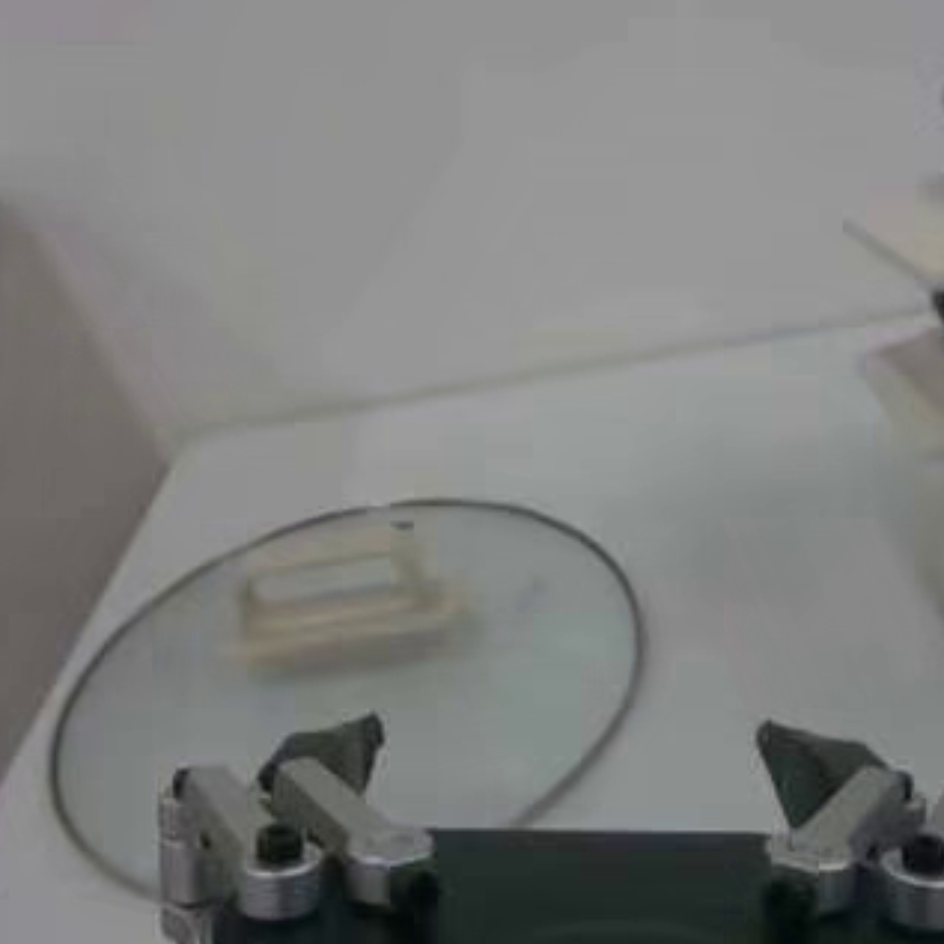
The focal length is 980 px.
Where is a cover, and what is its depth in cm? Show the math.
Pixel: (355, 662)
Edge pixels: (55, 739), (639, 624)
Size in pixels = sqrt((639 - 55)**2 + (739 - 624)**2) = 595 px
True size ~ 28.0 cm
Distance from the camera = focal length * true size / size in pixels = 980 * 28.0 / 595 = 46.1 cm
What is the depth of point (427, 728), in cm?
42.9
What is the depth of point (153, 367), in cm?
71.1
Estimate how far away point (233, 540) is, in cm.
59.4
